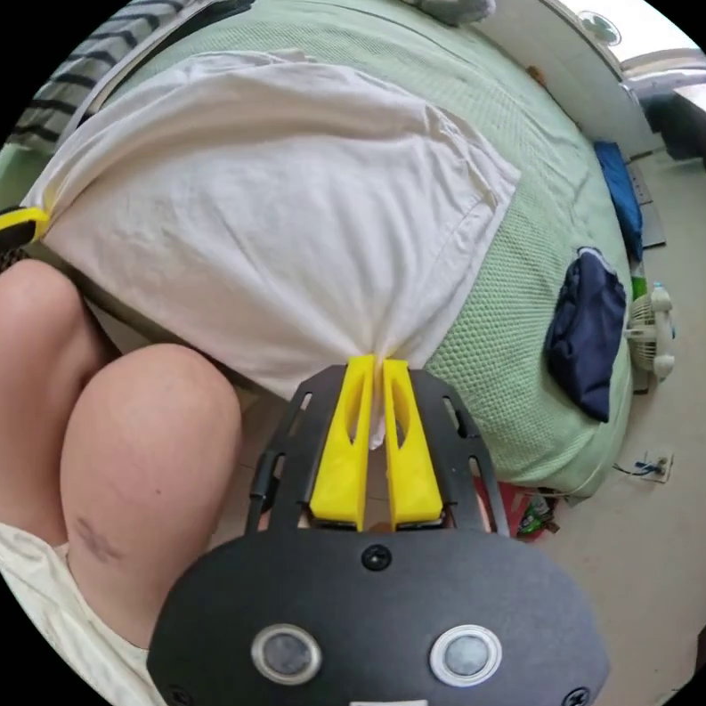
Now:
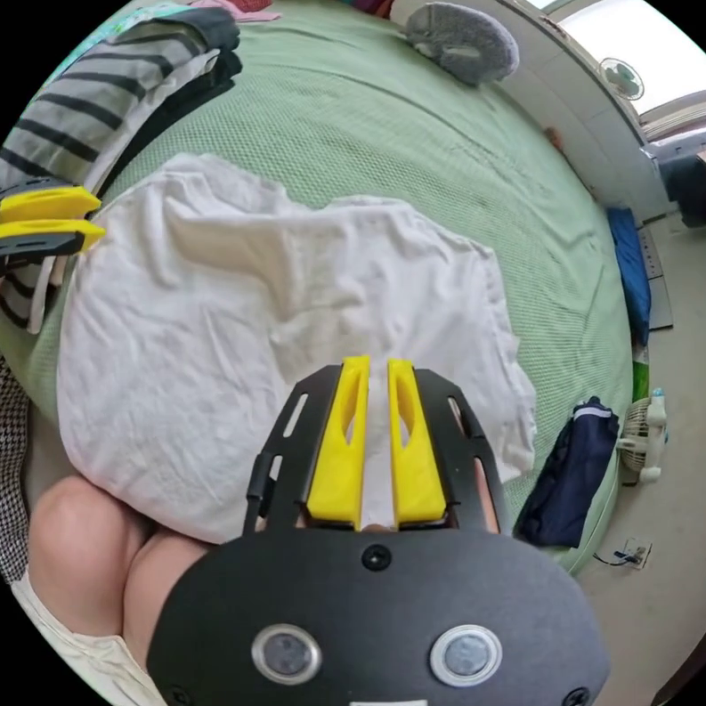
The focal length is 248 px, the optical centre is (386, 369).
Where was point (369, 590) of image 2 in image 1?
on the gripper
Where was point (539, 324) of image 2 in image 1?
[527, 164]
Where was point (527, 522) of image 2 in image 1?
[555, 346]
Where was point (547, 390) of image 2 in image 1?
[547, 216]
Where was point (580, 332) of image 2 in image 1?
[571, 197]
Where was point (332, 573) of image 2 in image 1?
on the gripper
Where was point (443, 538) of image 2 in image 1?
on the gripper
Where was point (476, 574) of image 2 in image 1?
on the gripper
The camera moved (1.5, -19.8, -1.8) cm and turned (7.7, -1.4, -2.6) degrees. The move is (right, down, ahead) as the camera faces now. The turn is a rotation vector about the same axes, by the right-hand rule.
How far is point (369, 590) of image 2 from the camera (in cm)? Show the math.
Same point in image 1: it moves with the camera, so can't triangulate
Estimated depth ≈ 3.9 cm
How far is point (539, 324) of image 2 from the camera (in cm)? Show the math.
Same point in image 1: (527, 164)
Lens distortion: too large to triangulate
Estimated depth ≈ 31.7 cm
